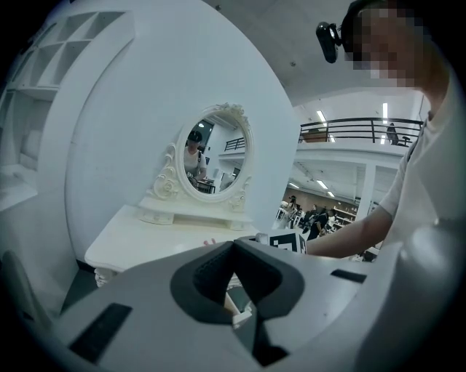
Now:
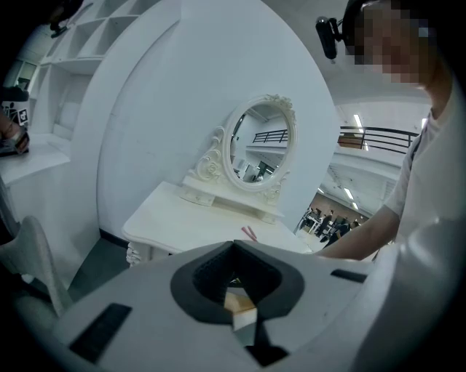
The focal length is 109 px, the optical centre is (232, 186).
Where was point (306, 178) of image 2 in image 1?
[271, 179]
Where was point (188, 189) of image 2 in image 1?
[145, 210]
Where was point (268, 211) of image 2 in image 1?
[234, 218]
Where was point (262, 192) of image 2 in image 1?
[226, 201]
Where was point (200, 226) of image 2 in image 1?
[157, 246]
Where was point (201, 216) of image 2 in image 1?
[160, 236]
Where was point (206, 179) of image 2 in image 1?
[165, 197]
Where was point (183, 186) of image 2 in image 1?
[141, 208]
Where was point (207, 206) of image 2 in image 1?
[167, 225]
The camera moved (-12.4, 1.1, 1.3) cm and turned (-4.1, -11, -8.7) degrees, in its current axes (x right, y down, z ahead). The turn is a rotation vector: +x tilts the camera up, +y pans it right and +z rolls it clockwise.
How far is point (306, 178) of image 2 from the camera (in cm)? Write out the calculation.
In image 1: (271, 179)
Lens distortion: too large to triangulate
Depth by eye ≈ 93.7 cm
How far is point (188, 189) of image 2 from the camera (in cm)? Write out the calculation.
In image 1: (145, 210)
Lens distortion: too large to triangulate
Depth by eye ≈ 51.6 cm
